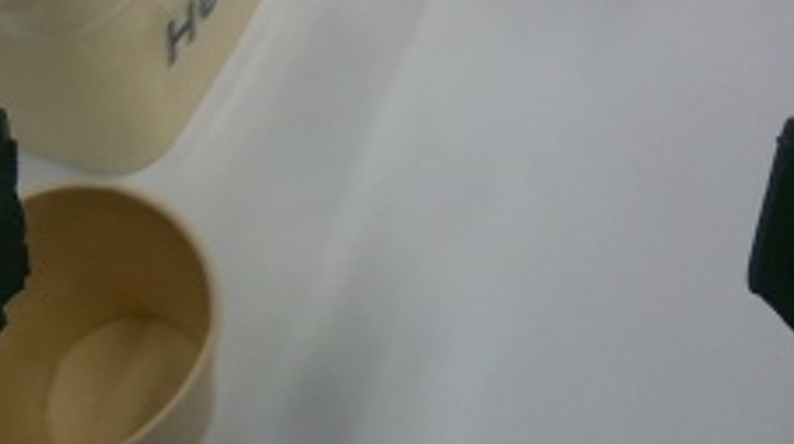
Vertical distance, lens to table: 26 cm.
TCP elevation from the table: 16 cm.
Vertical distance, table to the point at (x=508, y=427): 0 cm.
